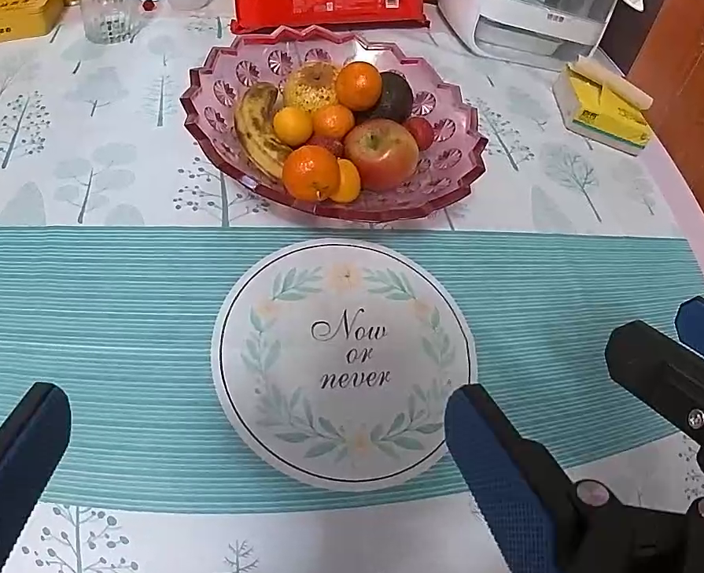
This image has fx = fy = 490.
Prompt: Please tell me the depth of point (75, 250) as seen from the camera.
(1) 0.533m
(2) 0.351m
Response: (2)

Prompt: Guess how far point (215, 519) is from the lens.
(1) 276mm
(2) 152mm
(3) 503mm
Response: (1)

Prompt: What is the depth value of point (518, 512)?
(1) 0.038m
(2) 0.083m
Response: (2)

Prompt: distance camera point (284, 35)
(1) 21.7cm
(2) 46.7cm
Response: (2)

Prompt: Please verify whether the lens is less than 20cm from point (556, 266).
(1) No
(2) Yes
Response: (1)

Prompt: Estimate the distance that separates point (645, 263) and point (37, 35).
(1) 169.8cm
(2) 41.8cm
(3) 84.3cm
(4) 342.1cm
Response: (3)

